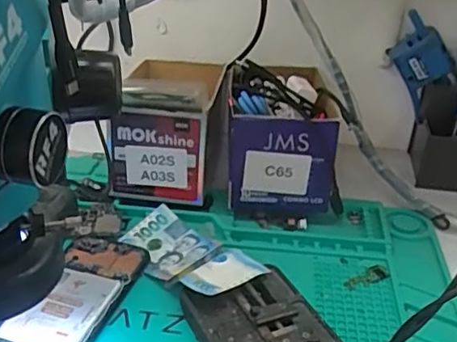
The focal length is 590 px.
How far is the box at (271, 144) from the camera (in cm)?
61.6
